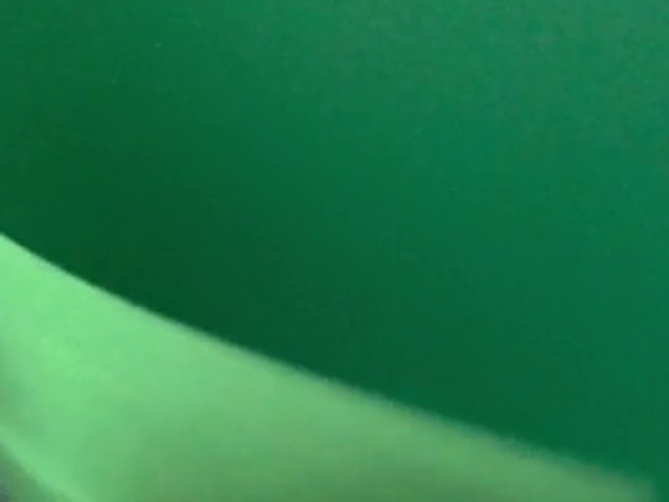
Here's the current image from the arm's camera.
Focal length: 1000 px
What's the range from the camera to the spot at pixel <660, 49>? Answer: 95 millimeters
Can you tell if the spot at pixel <219, 465> is more than 100 millimeters away from the camera? Return a boolean. Answer: False
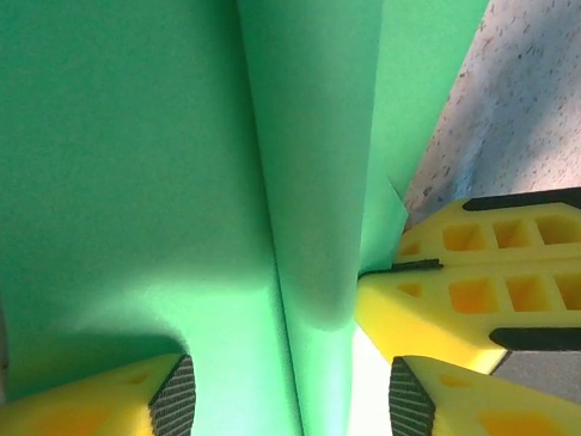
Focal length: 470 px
What's the range from the camera to the spot at pixel <293, 145>? Answer: 73 millimeters
Can you tell if the spot at pixel <97, 269> is more than 50 millimeters away from the camera? Return a boolean. Answer: True
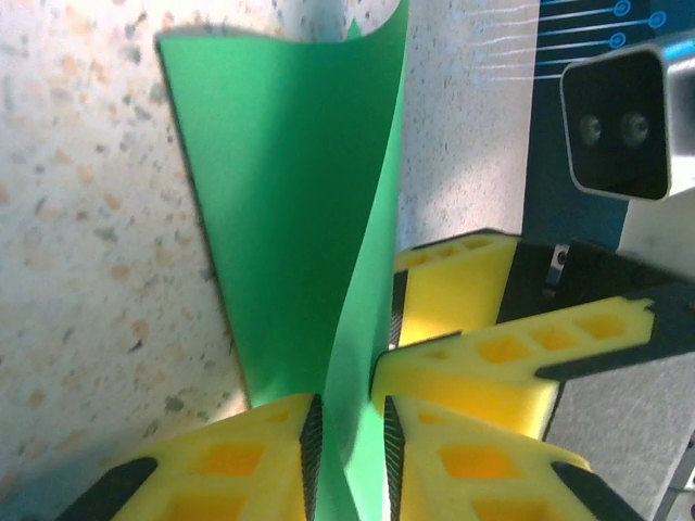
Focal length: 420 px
What's the range from the camera to the spot at pixel <671, 315>? Answer: 94 millimeters
Can you tell if the spot at pixel <281, 418> is more than 200 millimeters away from the camera? Return a boolean. Answer: False
